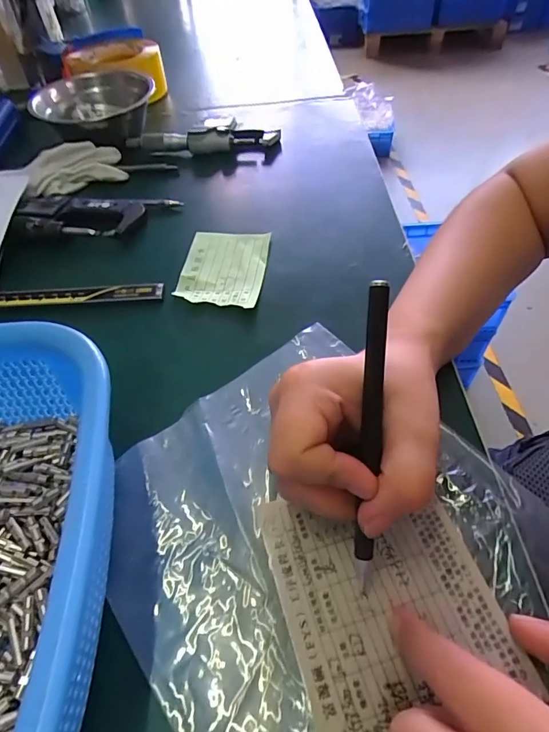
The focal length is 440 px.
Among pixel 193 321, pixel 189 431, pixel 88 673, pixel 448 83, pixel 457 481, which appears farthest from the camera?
pixel 448 83

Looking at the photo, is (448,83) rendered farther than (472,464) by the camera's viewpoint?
Yes

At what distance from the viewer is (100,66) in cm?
50.5

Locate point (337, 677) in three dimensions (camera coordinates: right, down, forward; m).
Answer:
(0.026, 0.128, 0.182)

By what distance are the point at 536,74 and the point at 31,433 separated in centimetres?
282.2

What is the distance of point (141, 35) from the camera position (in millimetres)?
543

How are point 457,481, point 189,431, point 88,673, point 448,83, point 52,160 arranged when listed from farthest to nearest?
1. point 448,83
2. point 52,160
3. point 189,431
4. point 457,481
5. point 88,673

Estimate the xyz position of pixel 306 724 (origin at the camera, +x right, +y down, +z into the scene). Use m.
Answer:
(0.013, 0.140, 0.173)

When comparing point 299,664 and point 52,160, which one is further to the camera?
point 52,160

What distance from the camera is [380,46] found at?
2.143 m

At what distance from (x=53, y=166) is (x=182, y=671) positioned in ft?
1.418

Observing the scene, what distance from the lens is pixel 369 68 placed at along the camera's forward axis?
2.255 m

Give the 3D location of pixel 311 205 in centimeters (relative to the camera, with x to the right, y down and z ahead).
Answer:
(3.4, -14.7, 40.4)

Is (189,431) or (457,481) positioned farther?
(189,431)

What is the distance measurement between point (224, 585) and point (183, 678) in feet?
0.127

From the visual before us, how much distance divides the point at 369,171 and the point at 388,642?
0.391m

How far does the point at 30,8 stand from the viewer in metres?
0.515

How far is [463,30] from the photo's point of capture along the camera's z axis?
2.204m

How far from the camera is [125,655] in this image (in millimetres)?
192

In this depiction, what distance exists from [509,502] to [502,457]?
10.97 inches

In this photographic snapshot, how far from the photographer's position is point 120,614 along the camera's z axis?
0.664 feet

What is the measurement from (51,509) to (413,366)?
0.629ft

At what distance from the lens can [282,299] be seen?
1.062 feet
